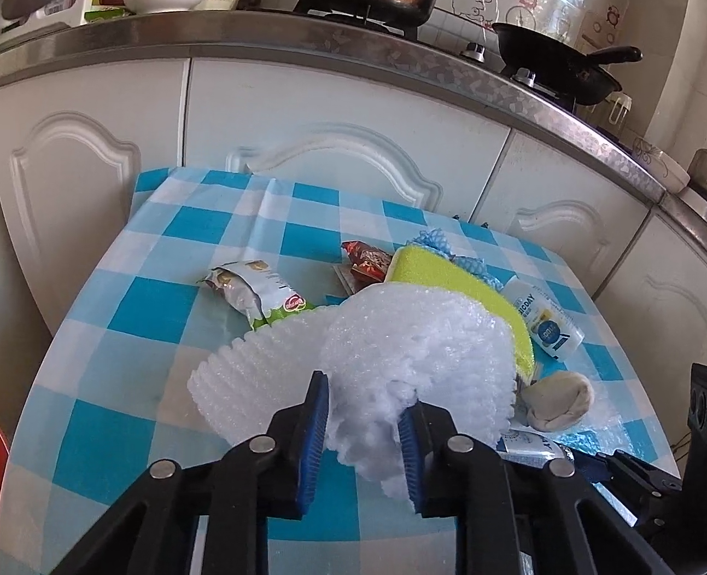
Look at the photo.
Less than 10cm between the lens and the green-white snack wrapper located at (258, 292)? Answer yes or no. No
Determine whether the point at (249, 477) is positioned farther from the camera than the red wrapper located at (367, 262). Answer yes or no. No
the depth at the table located at (203, 322)? (in cm) 21.4cm
